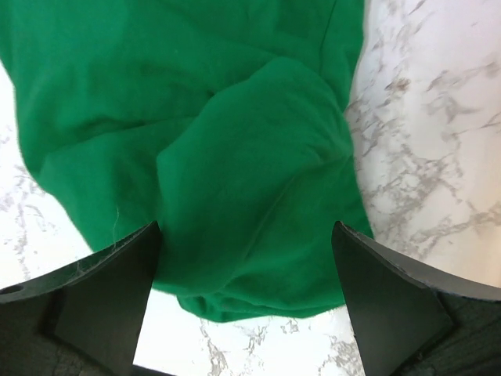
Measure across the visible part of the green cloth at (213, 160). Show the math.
Real span ≈ 19.7 cm
Opposite edges: (25, 160), (353, 160)
Span in pixels = 353 - 25 = 328 px
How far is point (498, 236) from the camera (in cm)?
18.0
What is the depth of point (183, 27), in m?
0.157
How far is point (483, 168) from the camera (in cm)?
17.6
